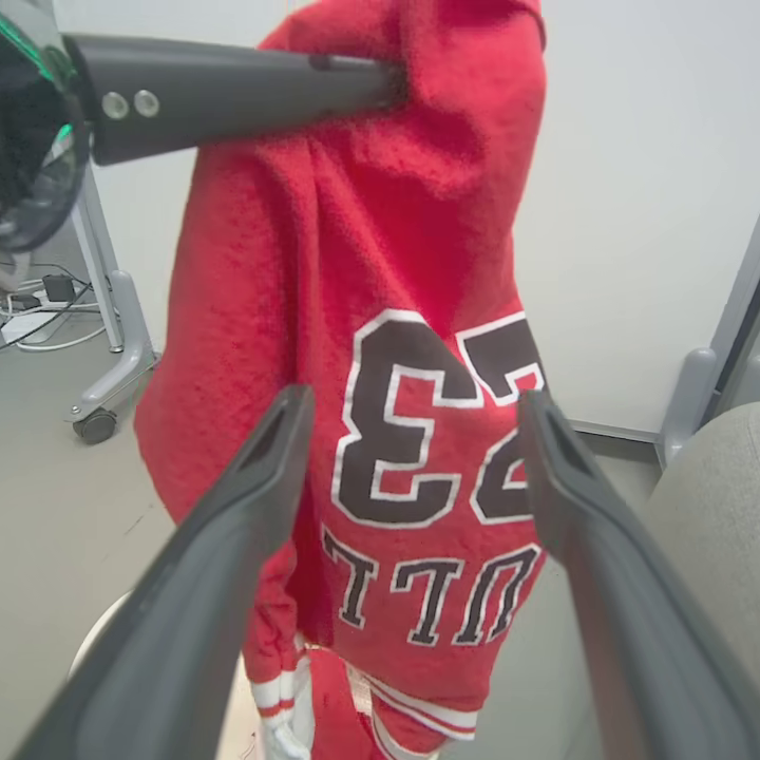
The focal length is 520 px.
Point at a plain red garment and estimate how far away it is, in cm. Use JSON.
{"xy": [345, 288], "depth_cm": 13.7}
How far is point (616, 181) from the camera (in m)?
0.63
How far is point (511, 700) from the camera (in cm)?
55.0
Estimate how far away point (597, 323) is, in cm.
73.8
